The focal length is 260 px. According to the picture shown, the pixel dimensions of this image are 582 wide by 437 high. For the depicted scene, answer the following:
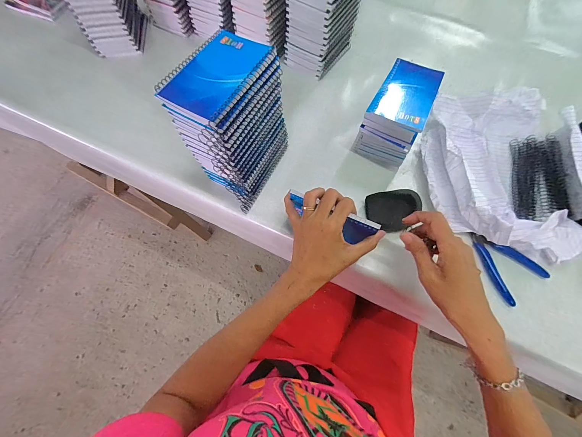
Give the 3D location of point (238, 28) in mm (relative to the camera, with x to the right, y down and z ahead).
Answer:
(-105, -381, 530)

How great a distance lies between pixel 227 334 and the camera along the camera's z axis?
1.107 feet

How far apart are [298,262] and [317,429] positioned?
176mm

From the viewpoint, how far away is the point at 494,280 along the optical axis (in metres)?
0.40

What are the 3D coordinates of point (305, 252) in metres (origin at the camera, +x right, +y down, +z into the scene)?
(0.019, 0.045, 0.348)

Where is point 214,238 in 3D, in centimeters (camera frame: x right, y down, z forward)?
(-35.4, 9.1, 122.8)

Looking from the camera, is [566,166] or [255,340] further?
[566,166]

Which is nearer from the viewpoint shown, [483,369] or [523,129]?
[483,369]

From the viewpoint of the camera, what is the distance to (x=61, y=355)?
3.287ft

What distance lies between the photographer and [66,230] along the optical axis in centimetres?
118.3

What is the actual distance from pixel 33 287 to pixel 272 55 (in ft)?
4.48

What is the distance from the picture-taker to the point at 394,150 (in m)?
0.44

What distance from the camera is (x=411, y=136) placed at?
405 mm

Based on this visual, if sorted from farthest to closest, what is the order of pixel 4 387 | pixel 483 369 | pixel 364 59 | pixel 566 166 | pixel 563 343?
pixel 4 387
pixel 364 59
pixel 566 166
pixel 563 343
pixel 483 369

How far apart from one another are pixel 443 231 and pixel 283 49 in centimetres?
46.9

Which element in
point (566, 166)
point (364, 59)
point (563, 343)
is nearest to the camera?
point (563, 343)

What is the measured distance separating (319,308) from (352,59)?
1.771ft

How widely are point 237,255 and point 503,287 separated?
1.00m

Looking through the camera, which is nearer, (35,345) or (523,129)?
(523,129)

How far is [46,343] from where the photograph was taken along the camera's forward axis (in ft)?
3.32

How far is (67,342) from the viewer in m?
1.02

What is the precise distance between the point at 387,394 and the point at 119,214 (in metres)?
1.29

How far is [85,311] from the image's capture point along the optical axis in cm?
107.0
